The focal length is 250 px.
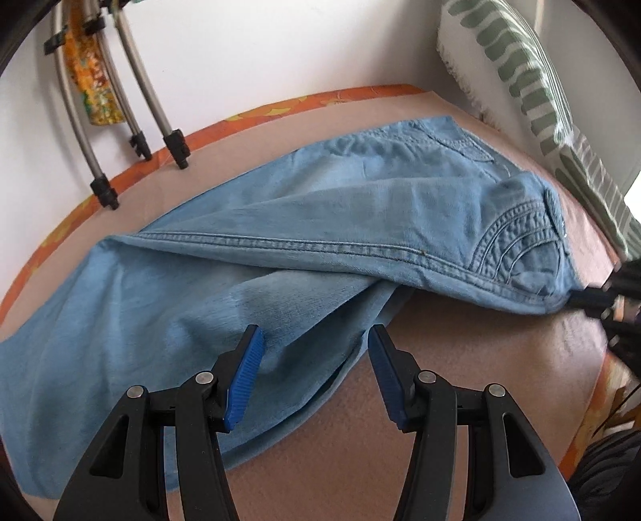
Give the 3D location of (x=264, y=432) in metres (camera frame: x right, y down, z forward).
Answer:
(-0.030, 0.094, 0.116)

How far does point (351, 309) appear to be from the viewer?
13.9 cm

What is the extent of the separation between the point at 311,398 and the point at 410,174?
0.692ft

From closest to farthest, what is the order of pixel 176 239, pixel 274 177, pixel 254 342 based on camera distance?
pixel 254 342 < pixel 176 239 < pixel 274 177

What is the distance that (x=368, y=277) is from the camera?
0.434 feet

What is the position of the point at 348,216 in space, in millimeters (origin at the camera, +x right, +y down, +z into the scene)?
(20, -32, 152)

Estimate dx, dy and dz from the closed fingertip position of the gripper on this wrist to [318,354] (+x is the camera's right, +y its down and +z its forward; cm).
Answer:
(0.1, 1.5, 0.4)

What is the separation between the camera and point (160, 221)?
7.70 inches

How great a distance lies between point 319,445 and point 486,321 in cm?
14.4

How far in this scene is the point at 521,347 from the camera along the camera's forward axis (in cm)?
13.6

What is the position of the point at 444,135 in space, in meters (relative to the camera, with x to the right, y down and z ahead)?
(0.174, -0.180, 0.268)

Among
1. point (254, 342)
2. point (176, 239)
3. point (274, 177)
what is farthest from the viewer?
point (274, 177)

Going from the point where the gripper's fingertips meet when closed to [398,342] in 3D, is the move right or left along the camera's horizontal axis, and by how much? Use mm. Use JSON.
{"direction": "right", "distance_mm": 53}

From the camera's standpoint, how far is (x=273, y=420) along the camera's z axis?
0.115m

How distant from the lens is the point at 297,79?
354 millimetres

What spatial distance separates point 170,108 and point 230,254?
32.5 centimetres

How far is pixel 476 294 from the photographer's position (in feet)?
0.459

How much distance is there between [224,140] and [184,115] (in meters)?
0.116

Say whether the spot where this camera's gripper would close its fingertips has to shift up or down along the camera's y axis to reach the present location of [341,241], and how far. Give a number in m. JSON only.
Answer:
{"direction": "up", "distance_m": 0.050}

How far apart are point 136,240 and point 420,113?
444 mm

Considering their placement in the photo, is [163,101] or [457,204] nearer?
[457,204]

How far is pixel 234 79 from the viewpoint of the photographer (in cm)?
29.9

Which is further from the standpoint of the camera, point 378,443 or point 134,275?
point 134,275

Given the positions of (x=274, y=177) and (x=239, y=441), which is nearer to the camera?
(x=239, y=441)

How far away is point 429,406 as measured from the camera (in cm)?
6.0

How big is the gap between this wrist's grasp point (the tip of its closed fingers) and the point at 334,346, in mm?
15

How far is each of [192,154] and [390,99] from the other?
0.359m
